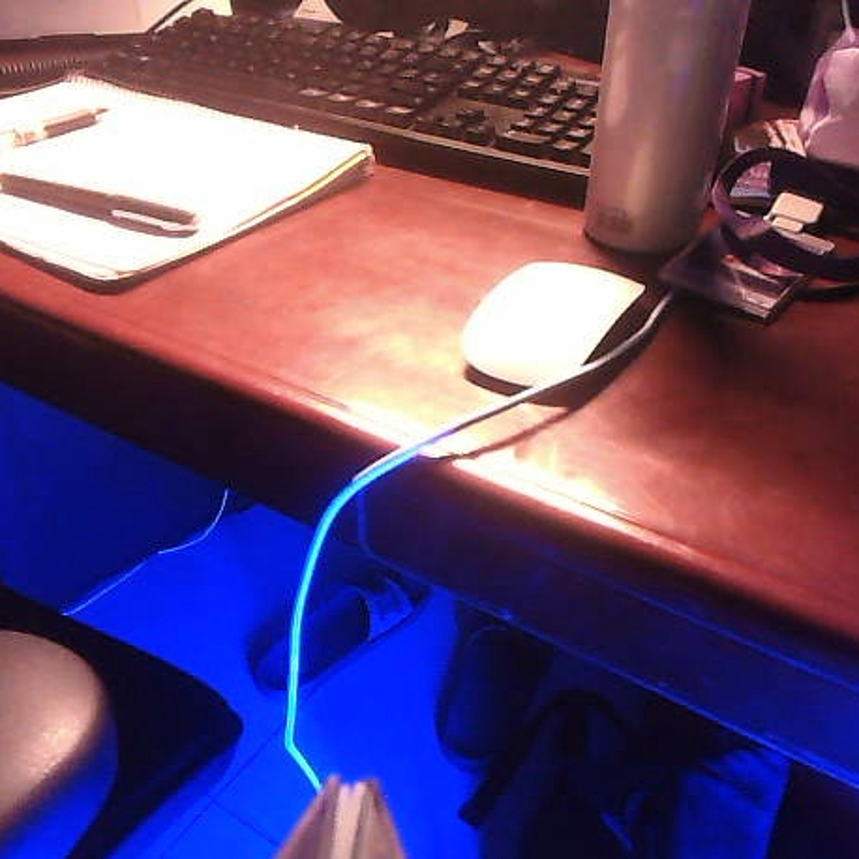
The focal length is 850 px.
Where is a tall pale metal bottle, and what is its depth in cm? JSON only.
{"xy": [663, 122], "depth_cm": 42.7}
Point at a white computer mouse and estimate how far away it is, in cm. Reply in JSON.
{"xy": [550, 325], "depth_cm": 37.8}
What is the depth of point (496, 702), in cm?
113.7
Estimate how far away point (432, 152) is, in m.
0.561
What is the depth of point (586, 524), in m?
0.296
